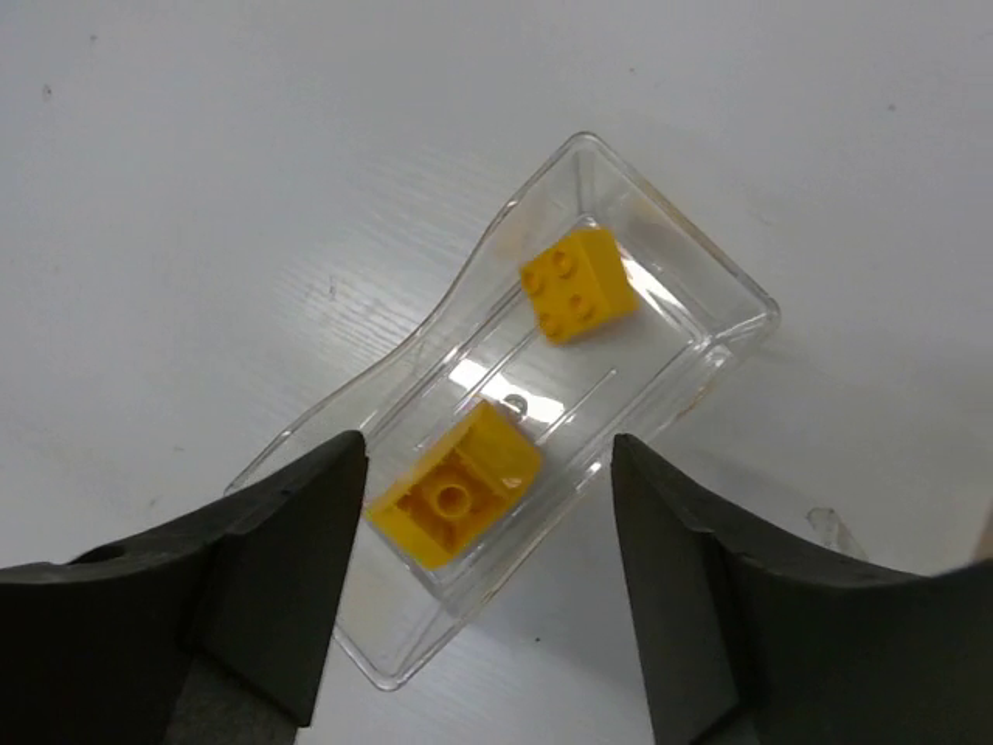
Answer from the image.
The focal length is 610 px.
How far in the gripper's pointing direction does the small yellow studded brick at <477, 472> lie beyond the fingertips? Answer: approx. 2.9 centimetres
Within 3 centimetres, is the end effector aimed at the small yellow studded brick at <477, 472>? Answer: no
